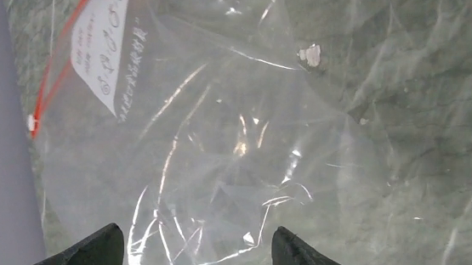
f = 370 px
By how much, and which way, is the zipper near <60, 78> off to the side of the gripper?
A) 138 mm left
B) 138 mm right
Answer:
A
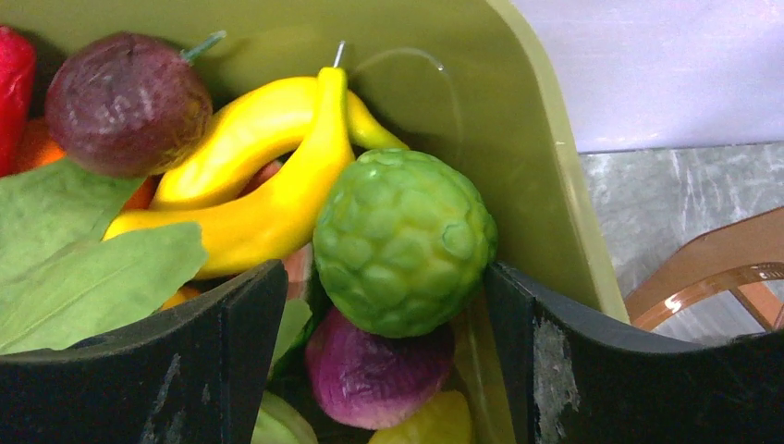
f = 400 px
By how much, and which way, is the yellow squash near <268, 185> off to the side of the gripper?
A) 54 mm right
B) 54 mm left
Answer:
B
